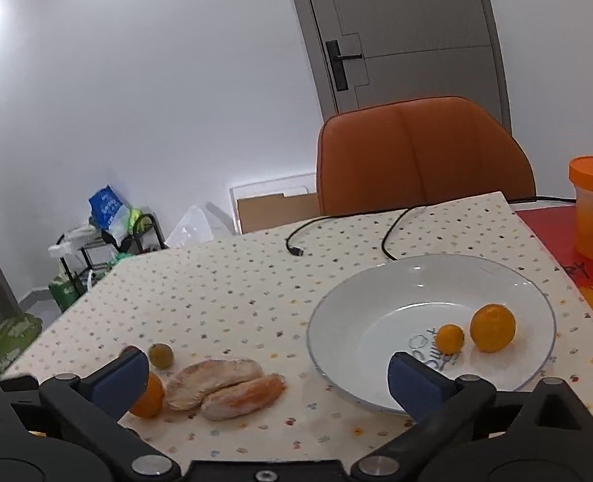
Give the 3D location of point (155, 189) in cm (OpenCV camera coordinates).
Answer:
(-75.5, -28.5, 198.3)

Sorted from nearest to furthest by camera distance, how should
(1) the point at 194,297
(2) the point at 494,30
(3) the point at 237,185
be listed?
(1) the point at 194,297 < (2) the point at 494,30 < (3) the point at 237,185

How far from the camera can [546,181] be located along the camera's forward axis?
1.33 meters

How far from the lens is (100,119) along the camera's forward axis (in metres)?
1.85

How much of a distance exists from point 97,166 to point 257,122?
37.96 inches

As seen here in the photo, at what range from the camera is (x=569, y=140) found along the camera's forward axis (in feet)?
3.52

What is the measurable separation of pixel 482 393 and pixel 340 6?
5.863 ft

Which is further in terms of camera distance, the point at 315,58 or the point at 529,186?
the point at 315,58

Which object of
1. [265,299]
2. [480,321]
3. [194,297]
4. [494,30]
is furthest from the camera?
[494,30]

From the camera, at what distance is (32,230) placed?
87.24 inches

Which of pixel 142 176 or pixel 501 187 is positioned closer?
pixel 501 187

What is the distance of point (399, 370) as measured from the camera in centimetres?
11.6

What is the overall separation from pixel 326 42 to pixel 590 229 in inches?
59.18

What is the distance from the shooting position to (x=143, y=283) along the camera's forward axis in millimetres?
575

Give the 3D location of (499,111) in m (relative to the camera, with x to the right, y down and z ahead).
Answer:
(0.966, -0.617, 1.575)

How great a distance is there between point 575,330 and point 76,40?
2.33 m

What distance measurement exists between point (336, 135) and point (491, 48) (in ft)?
4.33

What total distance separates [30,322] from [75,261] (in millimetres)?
643

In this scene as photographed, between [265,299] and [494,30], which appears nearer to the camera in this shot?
[265,299]

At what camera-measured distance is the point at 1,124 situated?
191.1 cm

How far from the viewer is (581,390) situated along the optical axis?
0.719 ft

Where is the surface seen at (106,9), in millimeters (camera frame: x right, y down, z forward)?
(-962, -1243, 1585)

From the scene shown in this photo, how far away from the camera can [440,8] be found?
142.6cm
